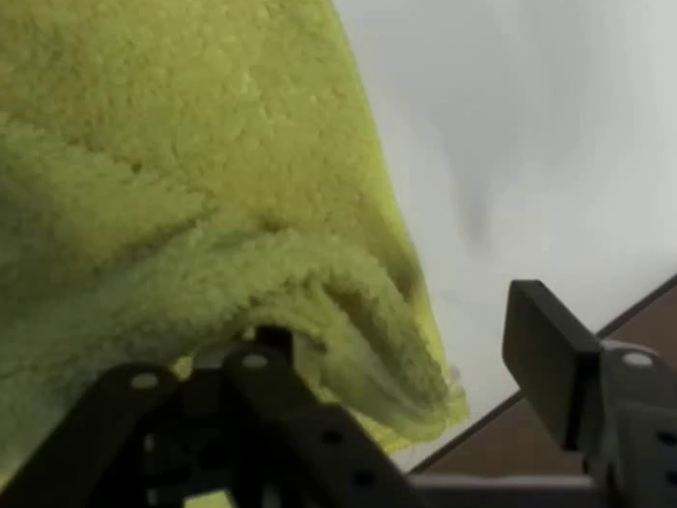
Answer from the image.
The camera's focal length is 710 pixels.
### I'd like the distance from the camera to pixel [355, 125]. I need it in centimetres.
Around 14.7 cm.

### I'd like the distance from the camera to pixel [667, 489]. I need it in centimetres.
Around 9.1 cm.

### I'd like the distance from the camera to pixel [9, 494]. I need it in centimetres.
Around 8.9 cm.

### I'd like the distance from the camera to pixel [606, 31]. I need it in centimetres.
Around 19.2 cm.

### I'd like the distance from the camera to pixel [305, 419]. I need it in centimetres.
Around 10.0 cm.

